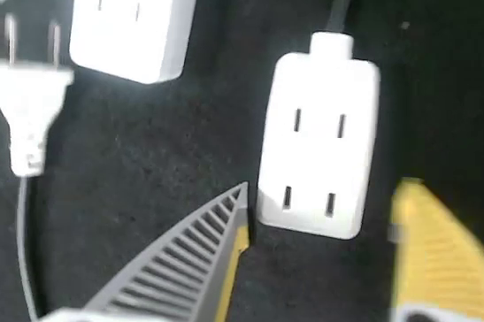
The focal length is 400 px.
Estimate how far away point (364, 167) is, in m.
0.111
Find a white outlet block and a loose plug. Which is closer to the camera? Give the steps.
White outlet block: at (318, 130), depth ≈ 11.3 cm
Loose plug: at (32, 103), depth ≈ 13.3 cm
Compare the depths: 11.3 < 13.3
Answer: white outlet block
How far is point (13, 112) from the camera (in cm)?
13.4
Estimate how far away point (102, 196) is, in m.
0.149
